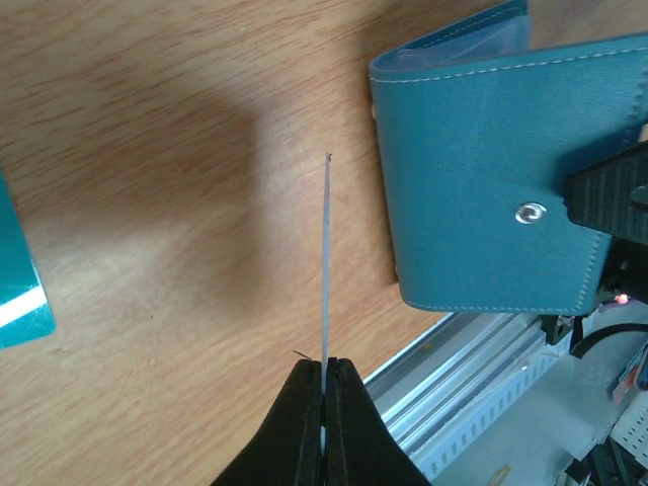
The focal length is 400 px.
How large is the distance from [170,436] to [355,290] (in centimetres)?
9.4

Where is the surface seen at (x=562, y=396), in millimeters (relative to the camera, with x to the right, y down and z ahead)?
(261, 169, 425)

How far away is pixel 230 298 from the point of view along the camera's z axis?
14.0 centimetres

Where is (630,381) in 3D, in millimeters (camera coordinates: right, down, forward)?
(447, 204, 568)

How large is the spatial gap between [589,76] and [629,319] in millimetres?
461

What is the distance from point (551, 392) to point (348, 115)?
394 mm

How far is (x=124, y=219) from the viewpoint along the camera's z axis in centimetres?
10.9

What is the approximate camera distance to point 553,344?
12.63 inches

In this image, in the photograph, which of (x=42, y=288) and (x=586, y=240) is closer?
(x=42, y=288)

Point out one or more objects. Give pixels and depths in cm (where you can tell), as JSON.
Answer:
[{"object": "thin credit card", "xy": [326, 252]}, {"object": "holder", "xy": [486, 182], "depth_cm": 12.9}]

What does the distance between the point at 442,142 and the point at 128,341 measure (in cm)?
11.8

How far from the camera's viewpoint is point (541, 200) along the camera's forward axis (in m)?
0.128

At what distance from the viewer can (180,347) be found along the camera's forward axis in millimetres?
137

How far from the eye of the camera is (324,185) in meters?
0.142

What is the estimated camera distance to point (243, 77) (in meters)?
0.110

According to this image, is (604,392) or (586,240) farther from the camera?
(604,392)

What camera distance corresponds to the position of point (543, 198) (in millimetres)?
128

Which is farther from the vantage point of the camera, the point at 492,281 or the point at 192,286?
the point at 492,281
